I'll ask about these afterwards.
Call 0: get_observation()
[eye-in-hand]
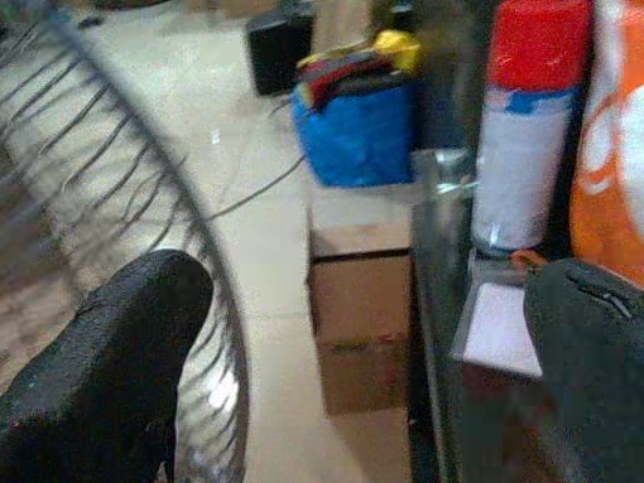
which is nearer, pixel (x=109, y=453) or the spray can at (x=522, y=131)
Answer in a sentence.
Measured from the camera, the closer of pixel (x=109, y=453) and the spray can at (x=522, y=131) is pixel (x=109, y=453).
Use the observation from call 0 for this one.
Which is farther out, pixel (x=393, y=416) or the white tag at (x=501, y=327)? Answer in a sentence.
Of pixel (x=393, y=416) and the white tag at (x=501, y=327), the camera is farther from pixel (x=393, y=416).
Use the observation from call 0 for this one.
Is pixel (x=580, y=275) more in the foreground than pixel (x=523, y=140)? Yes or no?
yes
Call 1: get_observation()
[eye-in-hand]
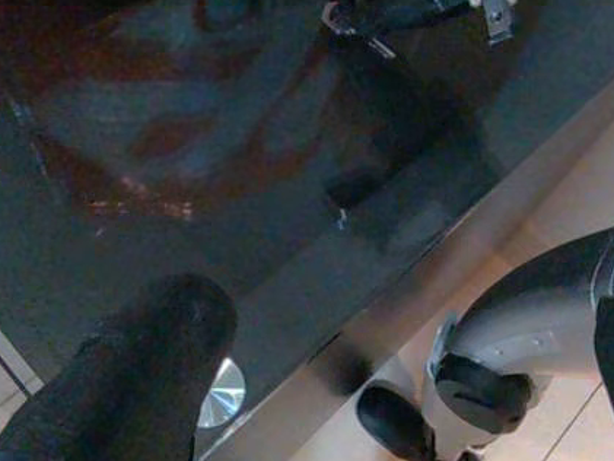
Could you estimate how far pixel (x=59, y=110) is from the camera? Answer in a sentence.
The camera sees pixel (x=59, y=110) at a depth of 10.5 inches.
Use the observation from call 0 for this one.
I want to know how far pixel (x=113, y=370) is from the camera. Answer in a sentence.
The camera is separated from pixel (x=113, y=370) by 2.6 inches.
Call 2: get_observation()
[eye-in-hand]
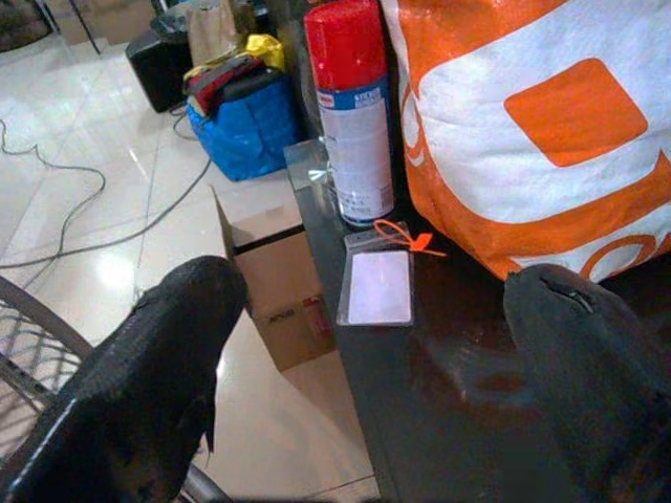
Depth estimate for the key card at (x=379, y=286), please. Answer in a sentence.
In camera coordinates, the key card at (x=379, y=286) has a depth of 14.4 inches.
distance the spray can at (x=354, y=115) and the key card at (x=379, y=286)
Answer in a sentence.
As the crow flies, the spray can at (x=354, y=115) to the key card at (x=379, y=286) is 5.7 inches.
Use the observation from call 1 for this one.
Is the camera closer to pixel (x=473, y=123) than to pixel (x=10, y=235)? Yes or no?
no
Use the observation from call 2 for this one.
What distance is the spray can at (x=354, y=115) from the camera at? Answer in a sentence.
The image puts the spray can at (x=354, y=115) at a depth of 13.7 inches.
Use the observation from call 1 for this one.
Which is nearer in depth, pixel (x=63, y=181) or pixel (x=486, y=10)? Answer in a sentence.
Looking at pixel (x=63, y=181) and pixel (x=486, y=10), what sits nearer the lens is pixel (x=486, y=10).
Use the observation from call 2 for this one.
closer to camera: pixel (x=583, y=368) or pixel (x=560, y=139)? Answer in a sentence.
Of pixel (x=560, y=139) and pixel (x=583, y=368), the one nearer the lens is pixel (x=583, y=368).
